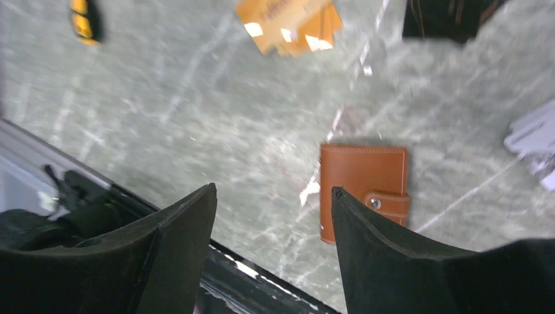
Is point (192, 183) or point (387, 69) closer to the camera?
point (387, 69)

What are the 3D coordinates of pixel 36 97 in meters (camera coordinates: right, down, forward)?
(-0.370, -0.087, 0.423)

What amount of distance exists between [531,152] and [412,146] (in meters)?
0.086

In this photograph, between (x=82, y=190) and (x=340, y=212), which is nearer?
(x=340, y=212)

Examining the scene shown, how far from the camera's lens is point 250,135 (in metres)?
0.311

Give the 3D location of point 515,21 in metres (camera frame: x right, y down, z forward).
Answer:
(0.173, -0.100, 0.210)

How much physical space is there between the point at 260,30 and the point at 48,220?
12.46 inches

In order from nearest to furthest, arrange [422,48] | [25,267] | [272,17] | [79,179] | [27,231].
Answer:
[25,267]
[422,48]
[272,17]
[27,231]
[79,179]

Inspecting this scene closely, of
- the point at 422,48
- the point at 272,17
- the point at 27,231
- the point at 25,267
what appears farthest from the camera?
the point at 27,231

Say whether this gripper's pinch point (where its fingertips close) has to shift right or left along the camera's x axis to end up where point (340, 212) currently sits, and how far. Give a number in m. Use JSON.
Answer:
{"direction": "right", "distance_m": 0.031}

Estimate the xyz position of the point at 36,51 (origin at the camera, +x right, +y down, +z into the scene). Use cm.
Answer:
(-34.9, -14.8, 39.8)

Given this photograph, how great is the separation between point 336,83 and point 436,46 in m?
0.086

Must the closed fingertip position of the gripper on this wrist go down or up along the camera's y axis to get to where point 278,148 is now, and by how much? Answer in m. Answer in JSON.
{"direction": "up", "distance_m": 0.026}

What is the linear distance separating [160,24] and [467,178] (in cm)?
34.9

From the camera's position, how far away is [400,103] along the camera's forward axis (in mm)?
251

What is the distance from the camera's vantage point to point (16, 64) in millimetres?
421

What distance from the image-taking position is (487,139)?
234 millimetres

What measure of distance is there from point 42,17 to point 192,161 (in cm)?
28.7

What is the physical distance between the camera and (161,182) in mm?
375

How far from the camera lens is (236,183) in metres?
0.333

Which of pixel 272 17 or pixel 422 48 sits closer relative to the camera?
pixel 422 48

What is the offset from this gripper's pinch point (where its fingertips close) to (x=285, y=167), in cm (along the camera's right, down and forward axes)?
(0.8, -0.6, 15.7)

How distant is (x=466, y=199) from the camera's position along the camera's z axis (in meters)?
0.251

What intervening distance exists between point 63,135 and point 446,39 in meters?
0.506

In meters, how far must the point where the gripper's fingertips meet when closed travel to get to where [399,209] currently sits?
0.156

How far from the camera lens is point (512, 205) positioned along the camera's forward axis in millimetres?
239

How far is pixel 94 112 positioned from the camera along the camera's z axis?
38.7cm
